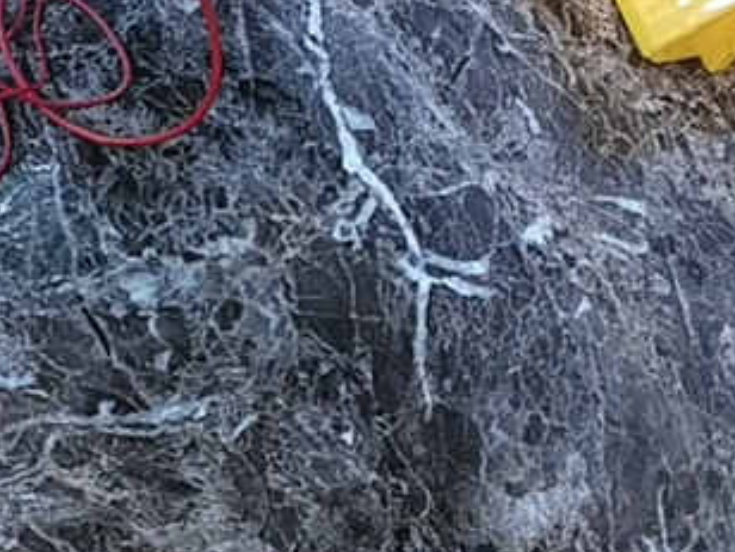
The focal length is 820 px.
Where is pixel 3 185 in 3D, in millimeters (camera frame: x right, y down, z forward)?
(-116, -28, 241)

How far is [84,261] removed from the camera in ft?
0.789

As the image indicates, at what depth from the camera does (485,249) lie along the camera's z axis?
0.915ft

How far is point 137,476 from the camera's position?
0.225 meters

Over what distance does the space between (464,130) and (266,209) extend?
0.265 feet

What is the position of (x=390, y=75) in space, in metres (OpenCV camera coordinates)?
(0.009, -0.073, 0.293)

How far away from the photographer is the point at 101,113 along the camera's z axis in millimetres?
258

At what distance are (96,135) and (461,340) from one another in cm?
13.6

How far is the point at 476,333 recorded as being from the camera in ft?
0.878

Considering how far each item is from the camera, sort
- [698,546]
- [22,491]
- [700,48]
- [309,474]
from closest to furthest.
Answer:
[22,491] → [309,474] → [698,546] → [700,48]

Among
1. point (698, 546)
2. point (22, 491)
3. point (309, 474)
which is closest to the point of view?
point (22, 491)

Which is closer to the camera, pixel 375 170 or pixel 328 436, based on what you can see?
pixel 328 436

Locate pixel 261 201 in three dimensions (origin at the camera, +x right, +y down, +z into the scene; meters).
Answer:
(-0.034, -0.024, 0.263)

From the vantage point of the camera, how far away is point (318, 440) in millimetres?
242

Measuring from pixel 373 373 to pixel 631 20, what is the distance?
0.169 meters

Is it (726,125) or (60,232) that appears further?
(726,125)

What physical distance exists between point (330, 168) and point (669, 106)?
153mm

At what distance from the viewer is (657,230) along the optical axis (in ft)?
0.987

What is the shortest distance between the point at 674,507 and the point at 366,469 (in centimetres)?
11.2

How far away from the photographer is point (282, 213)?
0.263 m

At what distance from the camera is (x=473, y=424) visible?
257 millimetres

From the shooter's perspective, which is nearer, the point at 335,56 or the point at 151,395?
the point at 151,395

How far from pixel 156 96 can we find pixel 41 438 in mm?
120
